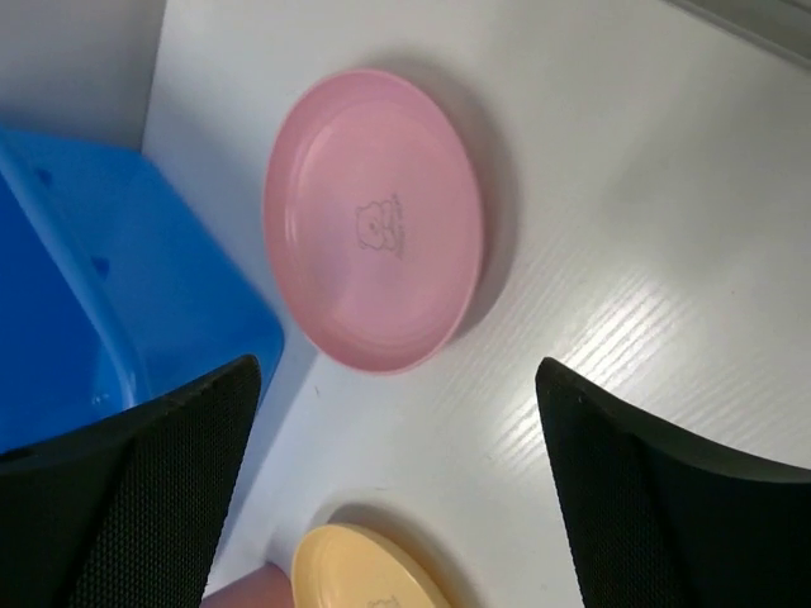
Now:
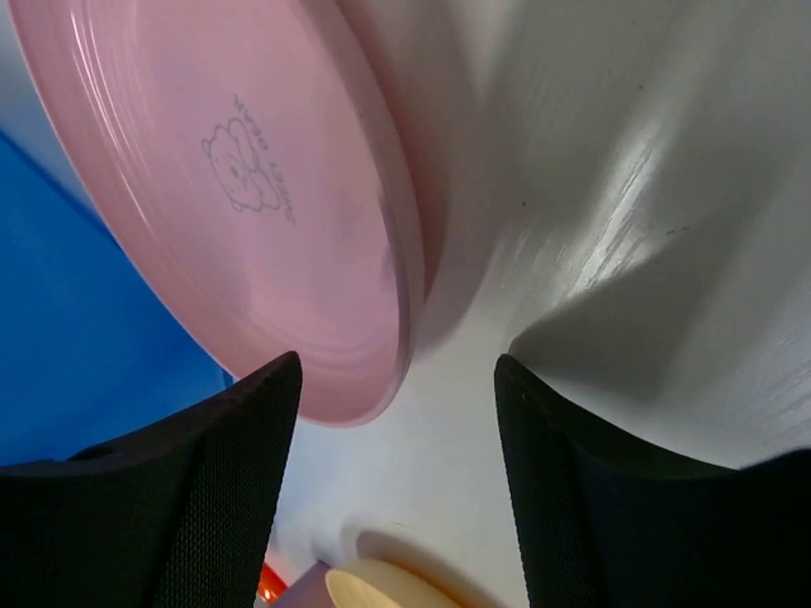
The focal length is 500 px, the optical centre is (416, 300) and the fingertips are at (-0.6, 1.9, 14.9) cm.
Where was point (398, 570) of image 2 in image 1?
[371, 531]
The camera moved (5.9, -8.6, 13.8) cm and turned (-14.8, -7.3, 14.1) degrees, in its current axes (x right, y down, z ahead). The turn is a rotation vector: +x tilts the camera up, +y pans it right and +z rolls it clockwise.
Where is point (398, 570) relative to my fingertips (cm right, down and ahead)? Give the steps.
In image 1: (371, 531)
Lens distortion: small
Corrected for the turn = (371, 531) rotated by (14.8, 7.3, -14.1) degrees = (474, 386)
Disparity in y = 386 − 570 = -184 px
Pixels from centre = 386 − 300 = 86 px
Depth = (focal length × move down − pixels from centre × move ahead) ÷ disparity = (500 × (-8.6) − 86 × 13.8) ÷ (-184) = (-4300 − 1186.8) ÷ (-184) = -5486.8 ÷ (-184) = 29.8 cm
Right of the camera ≈ -1.1 cm
Down from the camera ≈ 16.3 cm
Offset = (right, down, depth) − fingertips = (-1.1, 16.3, 29.8) − (-0.6, 1.9, 14.9) = (-0.5, 14.4, 14.9) cm
Between the fingers? no
